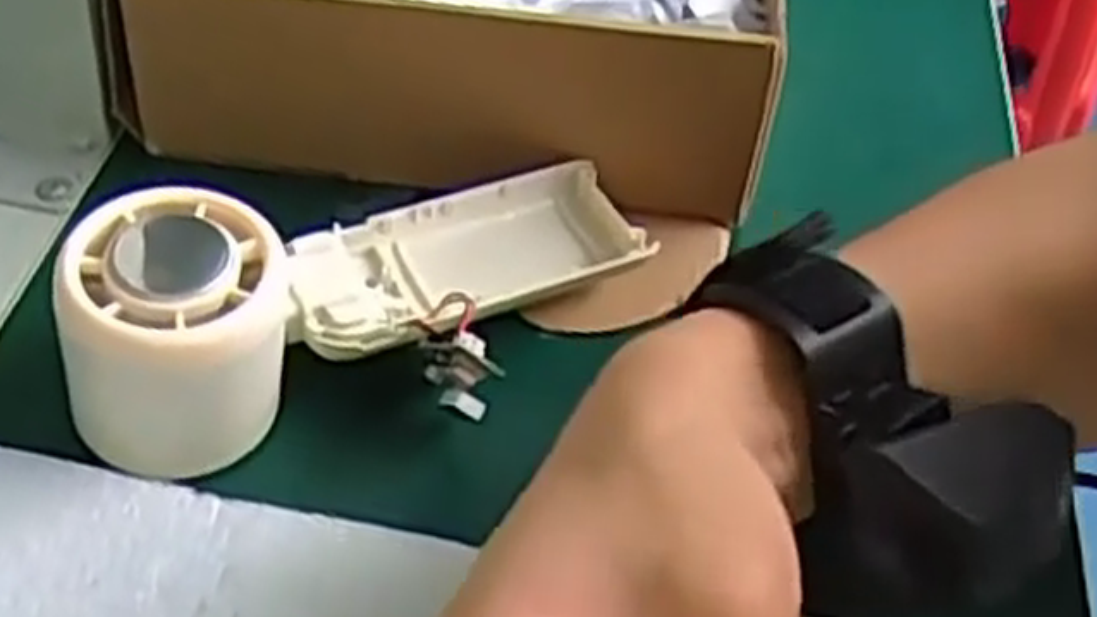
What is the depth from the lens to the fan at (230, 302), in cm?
36.3
